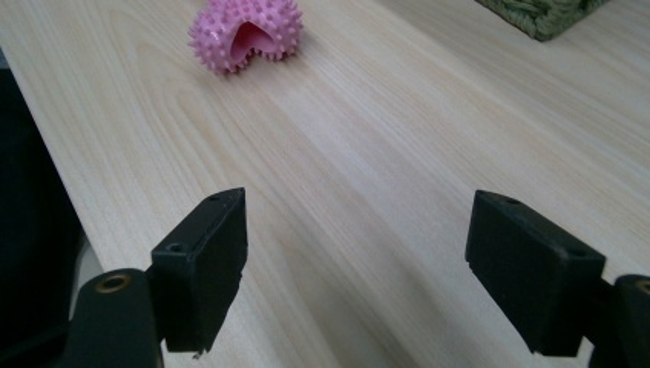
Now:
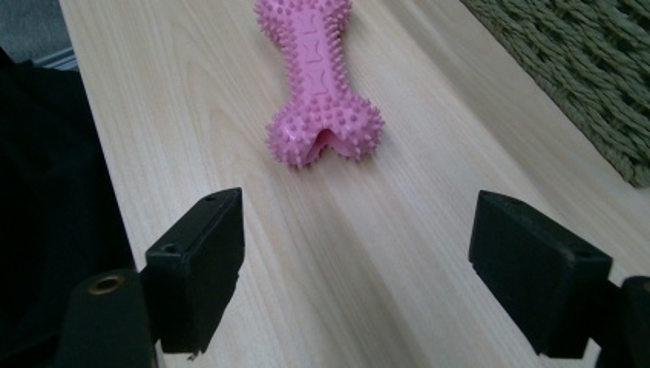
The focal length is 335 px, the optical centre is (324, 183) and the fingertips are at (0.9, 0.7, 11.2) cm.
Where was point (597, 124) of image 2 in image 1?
out of view
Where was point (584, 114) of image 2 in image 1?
out of view
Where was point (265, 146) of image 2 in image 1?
[192, 54]
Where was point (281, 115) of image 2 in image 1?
[200, 17]
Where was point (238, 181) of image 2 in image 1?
[170, 100]
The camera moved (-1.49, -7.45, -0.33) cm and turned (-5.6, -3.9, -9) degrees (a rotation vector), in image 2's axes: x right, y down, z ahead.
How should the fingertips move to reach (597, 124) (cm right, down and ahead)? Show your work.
In image 1: out of view, so can't triangulate
Depth ≈ 16.8 cm
Right of the camera ≈ 13.9 cm
Down from the camera ≈ -3.0 cm
Offset = (right, down, depth) - fingertips = (13.9, -3.0, 16.8) - (0.9, 0.7, 11.2) = (13.0, -3.7, 5.6) cm
Between the fingers? no
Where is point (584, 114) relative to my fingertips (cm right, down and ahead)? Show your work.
In image 1: out of view, so can't triangulate
Depth ≈ 17.1 cm
Right of the camera ≈ 13.5 cm
Down from the camera ≈ -3.6 cm
Offset = (right, down, depth) - fingertips = (13.5, -3.6, 17.1) - (0.9, 0.7, 11.2) = (12.6, -4.3, 5.9) cm
Between the fingers? no
